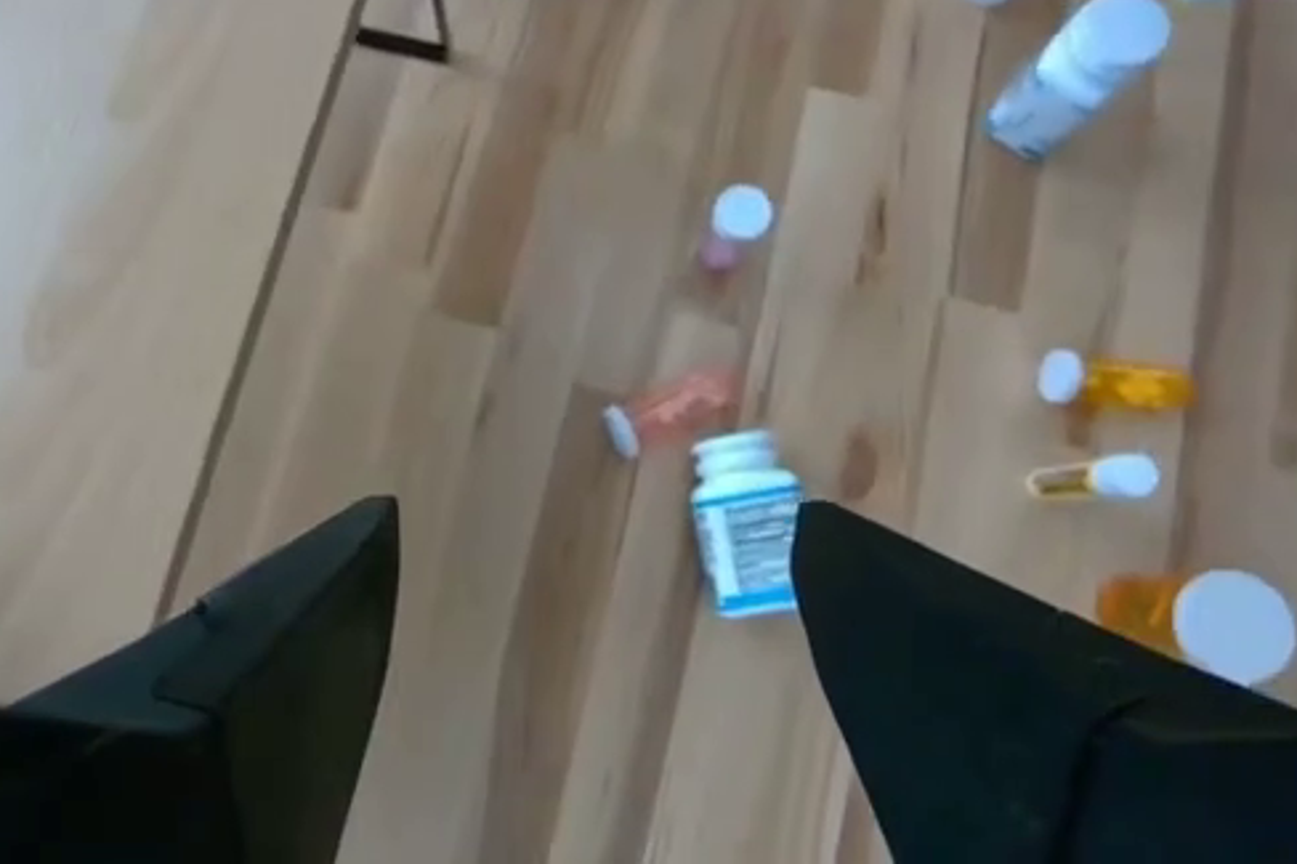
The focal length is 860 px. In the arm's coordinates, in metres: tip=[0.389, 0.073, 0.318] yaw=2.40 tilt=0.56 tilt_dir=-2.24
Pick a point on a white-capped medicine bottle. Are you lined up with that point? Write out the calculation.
White-capped medicine bottle: pixel (745, 501)
Going straight down, the gripper lands at: (588, 570)
Offset right in the image ≈ 0.072 m
Offset up in the image ≈ 0.031 m
Image right, in the arm's axes = (cos(yaw), sin(yaw)) = (cos(2.40), sin(2.40)) = (-0.737, 0.675)
Image up, in the arm's axes = (-sin(yaw), cos(yaw)) = (-0.675, -0.737)
Move = offset right × image right + offset up × image up = 0.072 × (-0.737, 0.675) + 0.031 × (-0.675, -0.737) = (-0.074, 0.026) m
Goal = tip + move = (0.389, 0.073) + (-0.074, 0.026) = (0.315, 0.099) m
Distance to move = √((-0.074)² + 0.026²) = 0.078 m
Lined up (within 0.02 m)? 0.078 ≥ 0.02, so no
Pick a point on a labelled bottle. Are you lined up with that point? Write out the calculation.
Labelled bottle: pixel (1098, 384)
Going straight down, the gripper lands at: (588, 570)
Offset right in the image ≈ 0.257 m
Offset up in the image ≈ 0.090 m
Image right, in the arm's axes = (cos(yaw), sin(yaw)) = (cos(2.40), sin(2.40)) = (-0.737, 0.675)
Image up, in the arm's axes = (-sin(yaw), cos(yaw)) = (-0.675, -0.737)
Move = offset right × image right + offset up × image up = 0.257 × (-0.737, 0.675) + 0.090 × (-0.675, -0.737) = (-0.250, 0.107) m
Goal = tip + move = (0.389, 0.073) + (-0.250, 0.107) = (0.139, 0.180) m
Distance to move = √((-0.250)² + 0.107²) = 0.272 m
Lined up (within 0.02 m)? 0.272 ≥ 0.02, so no
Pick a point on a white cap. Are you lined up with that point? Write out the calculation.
White cap: pixel (1234, 623)
Going straight down, the gripper lands at: (588, 570)
Offset right in the image ≈ 0.269 m
Offset up in the image ≈ -0.023 m
Image right, in the arm's axes = (cos(yaw), sin(yaw)) = (cos(2.40), sin(2.40)) = (-0.737, 0.675)
Image up, in the arm's axes = (-sin(yaw), cos(yaw)) = (-0.675, -0.737)
Move = offset right × image right + offset up × image up = 0.269 × (-0.737, 0.675) + (-0.023) × (-0.675, -0.737) = (-0.183, 0.199) m
Goal = tip + move = (0.389, 0.073) + (-0.183, 0.199) = (0.206, 0.272) m
Distance to move = √((-0.183)² + 0.199²) = 0.270 m
Lined up (within 0.02 m)? 0.270 ≥ 0.02, so no
